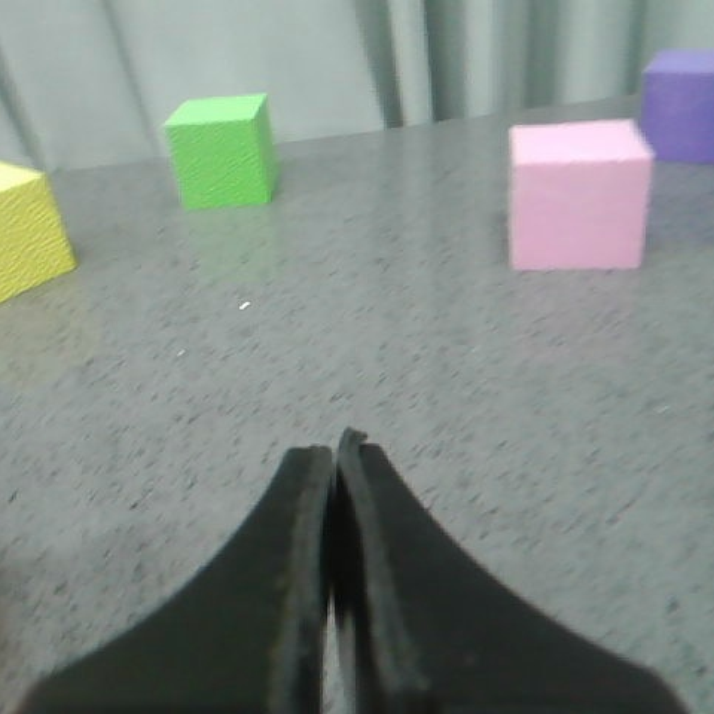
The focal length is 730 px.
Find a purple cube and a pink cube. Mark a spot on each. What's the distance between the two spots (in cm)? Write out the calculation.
Purple cube: at (693, 88), depth ~ 45.9 cm
Pink cube: at (580, 174), depth ~ 34.8 cm
Difference across the image ~ 13.2 cm
Depth difference = 45.9 - 34.8 = 11.1 cm
Total distance = sqrt(difference across the image**2 + depth difference**2) = sqrt(13.2**2 + 11.1**2) = 17.2 cm
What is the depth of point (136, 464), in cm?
27.8
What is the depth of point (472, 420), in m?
0.280
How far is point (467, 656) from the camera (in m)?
0.062
